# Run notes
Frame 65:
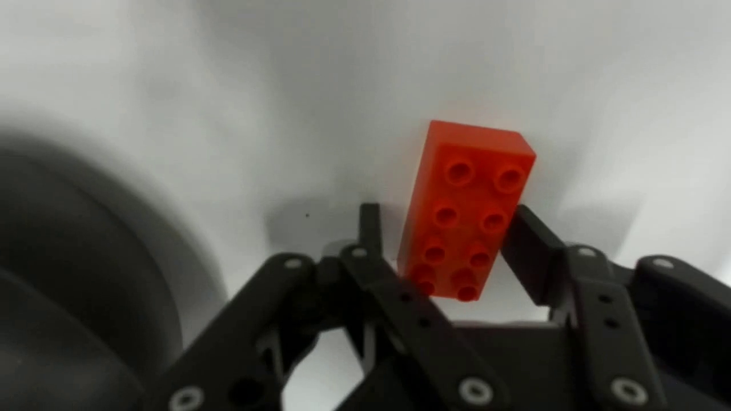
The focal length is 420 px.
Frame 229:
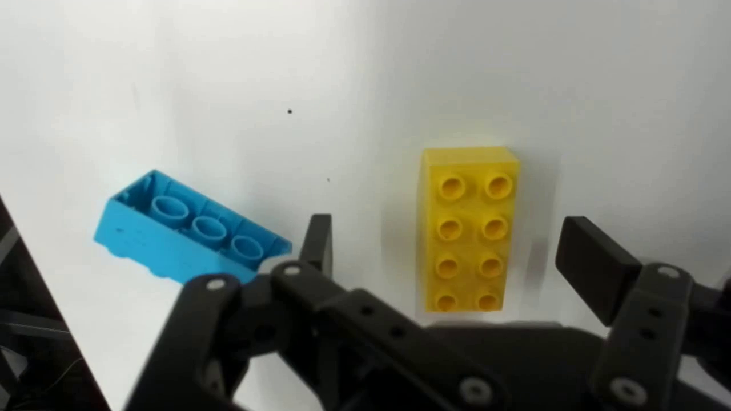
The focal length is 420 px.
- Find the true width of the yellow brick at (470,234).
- About 33mm across.
